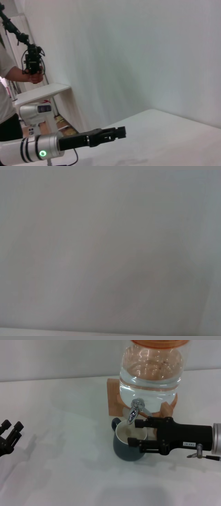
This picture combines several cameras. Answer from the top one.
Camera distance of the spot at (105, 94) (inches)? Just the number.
50.7
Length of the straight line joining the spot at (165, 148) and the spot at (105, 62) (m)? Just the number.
0.678
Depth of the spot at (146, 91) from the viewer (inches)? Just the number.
34.5
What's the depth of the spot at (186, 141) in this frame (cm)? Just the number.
57.5
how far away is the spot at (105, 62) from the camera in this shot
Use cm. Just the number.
115.7
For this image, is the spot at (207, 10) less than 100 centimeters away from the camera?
Yep
